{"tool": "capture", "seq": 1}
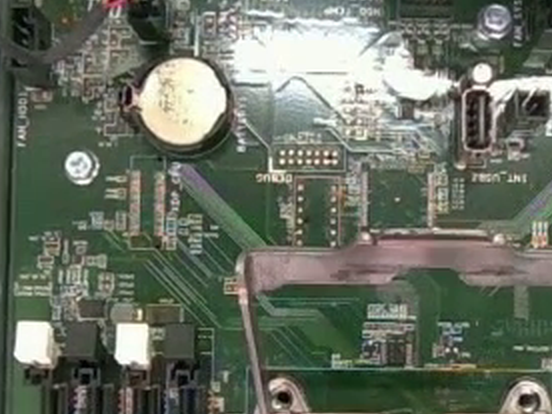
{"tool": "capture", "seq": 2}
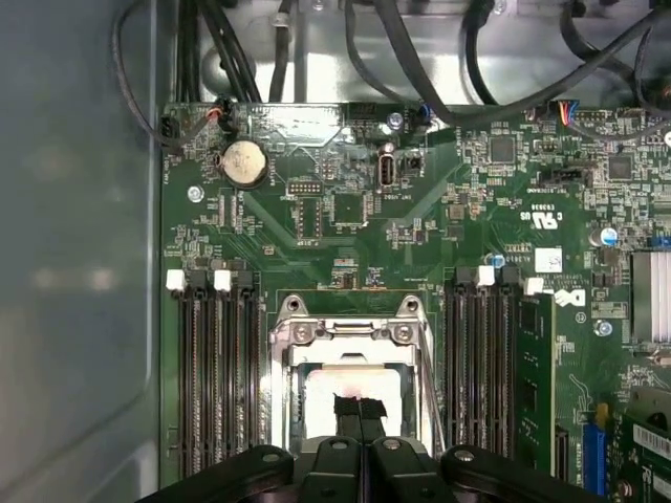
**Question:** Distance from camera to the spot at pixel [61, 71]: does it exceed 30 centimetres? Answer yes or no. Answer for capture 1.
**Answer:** no

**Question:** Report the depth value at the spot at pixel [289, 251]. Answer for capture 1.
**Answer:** 18 centimetres

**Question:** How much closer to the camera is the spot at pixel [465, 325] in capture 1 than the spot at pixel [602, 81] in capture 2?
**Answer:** 4 centimetres

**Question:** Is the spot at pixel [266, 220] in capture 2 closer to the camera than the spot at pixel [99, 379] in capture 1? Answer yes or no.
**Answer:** no

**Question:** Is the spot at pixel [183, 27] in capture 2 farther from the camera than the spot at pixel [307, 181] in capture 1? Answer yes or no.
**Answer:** yes

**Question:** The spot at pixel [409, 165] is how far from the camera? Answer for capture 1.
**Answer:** 18 centimetres

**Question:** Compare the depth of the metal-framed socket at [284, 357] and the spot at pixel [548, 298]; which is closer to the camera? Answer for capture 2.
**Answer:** the spot at pixel [548, 298]

